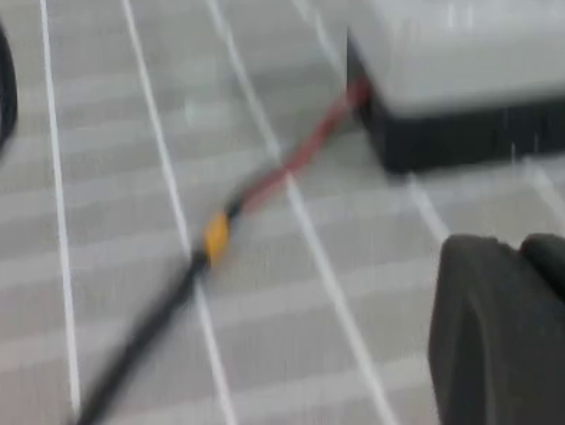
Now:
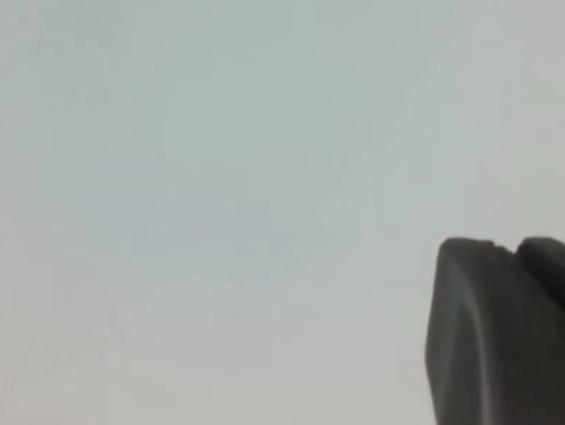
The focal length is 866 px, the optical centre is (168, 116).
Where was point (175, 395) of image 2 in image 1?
out of view
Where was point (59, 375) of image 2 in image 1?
out of view
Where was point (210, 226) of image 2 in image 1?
out of view
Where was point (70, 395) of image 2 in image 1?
out of view
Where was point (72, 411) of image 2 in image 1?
out of view
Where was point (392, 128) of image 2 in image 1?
out of view
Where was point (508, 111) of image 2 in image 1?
out of view
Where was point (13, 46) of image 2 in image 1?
out of view
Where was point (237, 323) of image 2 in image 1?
out of view
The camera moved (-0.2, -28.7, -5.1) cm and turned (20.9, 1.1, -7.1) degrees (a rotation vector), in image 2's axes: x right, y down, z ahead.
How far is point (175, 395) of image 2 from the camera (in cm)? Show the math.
Same point in image 1: out of view, so can't triangulate
Estimated depth ≈ 42.8 cm
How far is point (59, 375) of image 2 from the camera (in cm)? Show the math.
Same point in image 1: out of view, so can't triangulate
Estimated depth ≈ 42.7 cm
